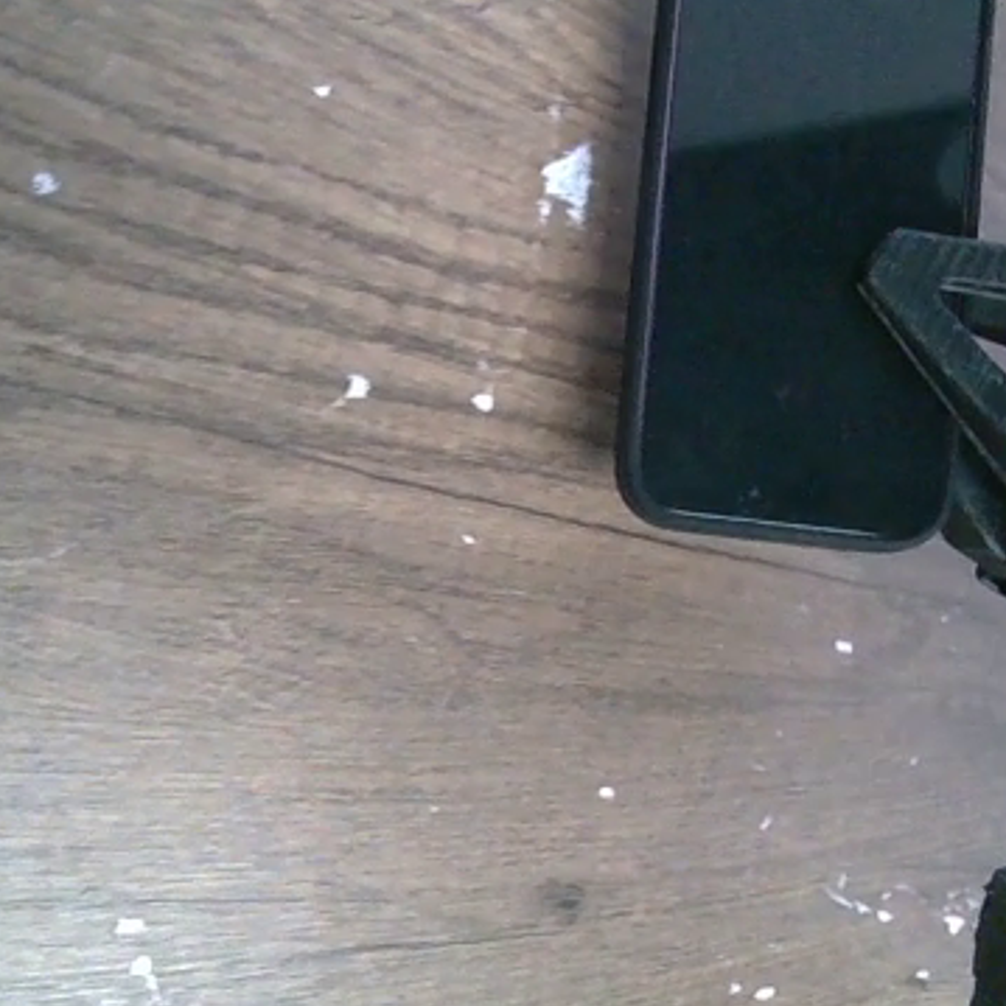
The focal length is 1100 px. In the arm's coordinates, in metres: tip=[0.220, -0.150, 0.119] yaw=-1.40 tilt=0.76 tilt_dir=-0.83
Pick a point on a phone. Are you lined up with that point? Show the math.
Phone: at (825, 1)
Spot straight below the gripper: (38, 735)
Error right in the picture ≈ 0.165 m
Error up in the picture ≈ 0.150 m
Picture right, in the arm's axes = (cos(yaw), sin(yaw)) = (cos(-1.40), sin(-1.40)) = (0.170, -0.985)
Picture up, in the arm's axes = (-sin(yaw), cos(yaw)) = (0.985, 0.170)
Move = error right · picture right + error up · picture up = 0.165 · (0.170, -0.985) + 0.150 · (0.985, 0.170) = (0.176, -0.137) m
New position = tip + move = (0.220, -0.150) + (0.176, -0.137) = (0.396, -0.287) m
Distance to move = √(0.176² + (-0.137)²) = 0.223 m
Lined up (within 0.02 m)? 0.223 ≥ 0.02, so no
